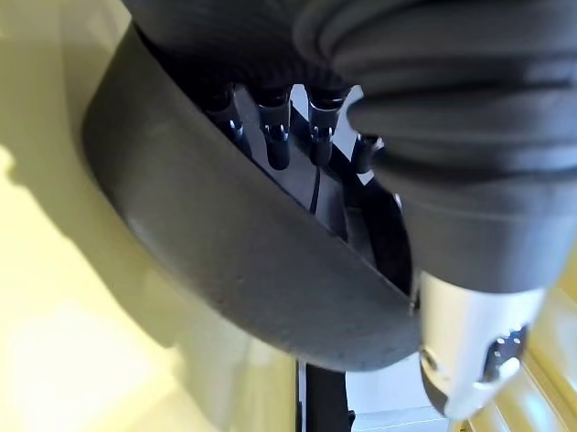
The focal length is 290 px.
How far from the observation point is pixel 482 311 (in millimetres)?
64

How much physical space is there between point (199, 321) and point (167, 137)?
0.094 meters

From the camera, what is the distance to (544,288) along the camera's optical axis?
0.197 ft

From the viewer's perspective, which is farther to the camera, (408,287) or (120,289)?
(408,287)

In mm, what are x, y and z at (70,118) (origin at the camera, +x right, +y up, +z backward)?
(-78, 35, -107)

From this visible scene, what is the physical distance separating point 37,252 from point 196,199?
0.047m

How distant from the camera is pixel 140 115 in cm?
9.0

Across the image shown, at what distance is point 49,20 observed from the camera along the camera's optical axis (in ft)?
0.357

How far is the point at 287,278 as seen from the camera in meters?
0.101

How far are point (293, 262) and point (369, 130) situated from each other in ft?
0.174

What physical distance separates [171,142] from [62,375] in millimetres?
76

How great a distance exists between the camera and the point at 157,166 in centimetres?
9.2

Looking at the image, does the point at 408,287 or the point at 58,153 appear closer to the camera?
the point at 58,153

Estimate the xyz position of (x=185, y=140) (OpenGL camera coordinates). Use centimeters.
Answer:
(-3.1, 2.3, -8.8)

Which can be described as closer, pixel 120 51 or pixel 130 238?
pixel 120 51

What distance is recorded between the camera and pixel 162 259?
104 millimetres

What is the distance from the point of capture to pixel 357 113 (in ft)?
0.207

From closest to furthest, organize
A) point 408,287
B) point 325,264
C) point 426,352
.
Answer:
point 426,352
point 325,264
point 408,287

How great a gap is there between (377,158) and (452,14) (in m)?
0.029

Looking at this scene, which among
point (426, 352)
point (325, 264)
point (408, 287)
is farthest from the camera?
point (408, 287)

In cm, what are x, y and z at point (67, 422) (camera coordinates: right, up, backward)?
(-6.3, -5.9, -8.0)

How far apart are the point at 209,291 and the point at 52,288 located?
0.150ft

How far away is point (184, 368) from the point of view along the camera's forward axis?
0.125m
